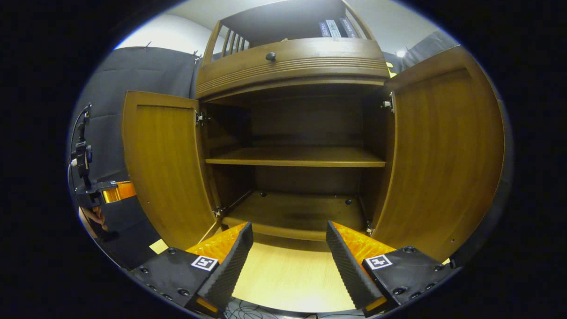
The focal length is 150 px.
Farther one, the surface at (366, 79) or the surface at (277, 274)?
surface at (277, 274)

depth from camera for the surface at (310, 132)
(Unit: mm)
653

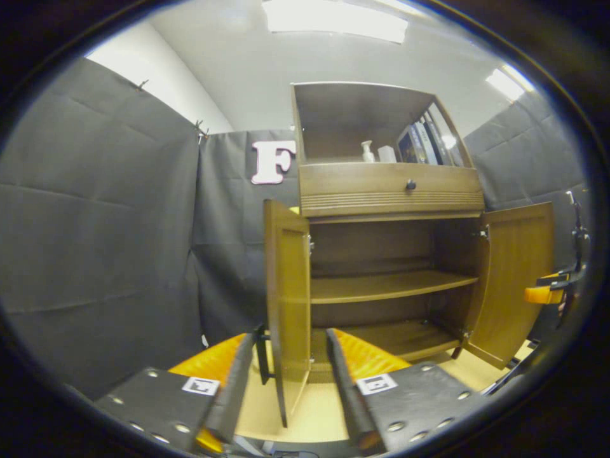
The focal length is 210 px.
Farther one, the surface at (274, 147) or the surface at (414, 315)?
surface at (274, 147)

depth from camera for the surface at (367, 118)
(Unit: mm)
774

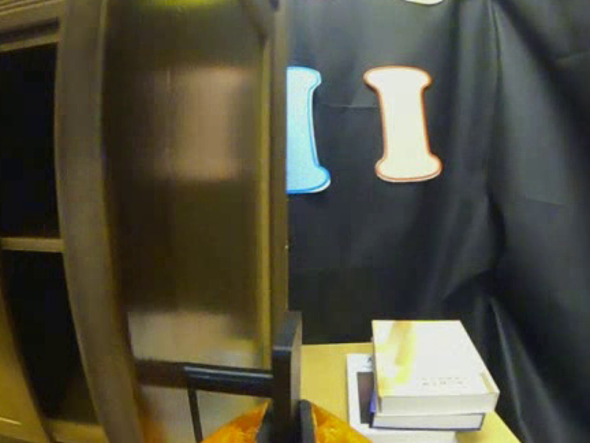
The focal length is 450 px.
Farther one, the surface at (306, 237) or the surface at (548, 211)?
surface at (306, 237)

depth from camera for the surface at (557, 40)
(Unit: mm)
755

